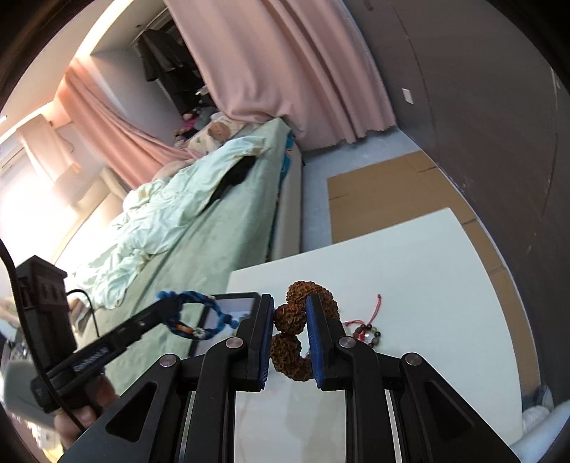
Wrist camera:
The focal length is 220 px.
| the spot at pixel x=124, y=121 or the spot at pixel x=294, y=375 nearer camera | spot at pixel x=294, y=375 |
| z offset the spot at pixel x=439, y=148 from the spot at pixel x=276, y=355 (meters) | 0.734 |
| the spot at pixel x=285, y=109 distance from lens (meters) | 1.366 |
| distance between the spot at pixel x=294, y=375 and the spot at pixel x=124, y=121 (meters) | 2.322 |
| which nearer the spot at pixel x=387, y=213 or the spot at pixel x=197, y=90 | spot at pixel x=387, y=213 |
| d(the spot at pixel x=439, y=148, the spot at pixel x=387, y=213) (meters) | 0.473 |
